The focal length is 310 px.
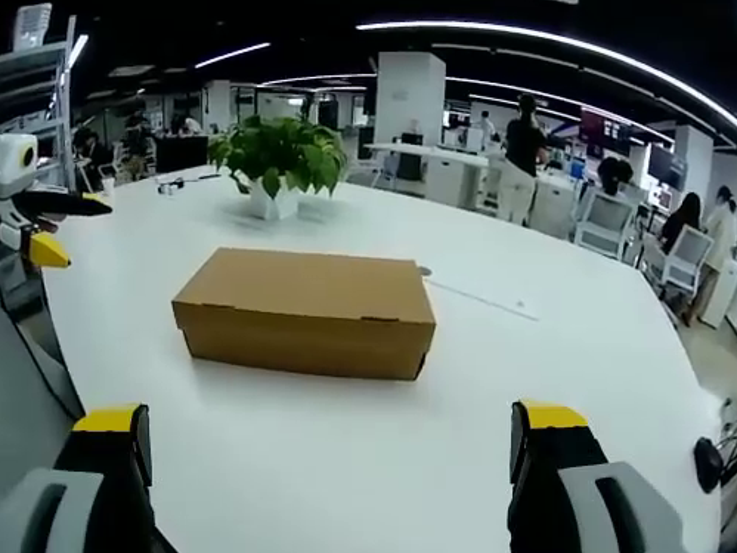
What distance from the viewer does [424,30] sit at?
379.2 centimetres

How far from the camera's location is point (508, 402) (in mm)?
339

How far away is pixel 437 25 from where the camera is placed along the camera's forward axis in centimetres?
314.3

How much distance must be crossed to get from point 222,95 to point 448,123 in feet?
15.727

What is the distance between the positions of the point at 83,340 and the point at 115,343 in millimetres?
70

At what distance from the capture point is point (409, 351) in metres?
0.339

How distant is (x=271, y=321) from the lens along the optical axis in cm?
31.5

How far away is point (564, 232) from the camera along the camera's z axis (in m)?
2.540

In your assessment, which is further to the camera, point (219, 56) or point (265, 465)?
point (219, 56)

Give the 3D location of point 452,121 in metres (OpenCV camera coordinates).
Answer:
(1.843, -3.192, 5.802)

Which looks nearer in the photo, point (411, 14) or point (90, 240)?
point (90, 240)

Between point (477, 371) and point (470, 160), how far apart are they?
3.156 metres

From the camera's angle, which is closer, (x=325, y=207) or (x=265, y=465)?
(x=265, y=465)

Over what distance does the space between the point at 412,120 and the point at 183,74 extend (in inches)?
191.41

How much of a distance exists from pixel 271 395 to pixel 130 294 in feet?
1.173

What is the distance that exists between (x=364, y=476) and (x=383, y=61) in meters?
6.289

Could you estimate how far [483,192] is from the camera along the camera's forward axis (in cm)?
300.8

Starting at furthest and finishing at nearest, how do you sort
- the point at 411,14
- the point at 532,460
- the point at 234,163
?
the point at 411,14 > the point at 234,163 > the point at 532,460

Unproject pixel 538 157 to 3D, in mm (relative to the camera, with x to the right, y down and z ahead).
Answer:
(1517, -1014, 2297)

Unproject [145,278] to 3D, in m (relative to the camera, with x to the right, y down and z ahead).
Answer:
(-0.433, 0.006, 0.496)

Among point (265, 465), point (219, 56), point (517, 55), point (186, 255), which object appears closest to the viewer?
point (265, 465)

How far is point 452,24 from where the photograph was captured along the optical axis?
2.982 meters

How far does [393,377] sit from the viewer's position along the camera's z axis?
1.190ft
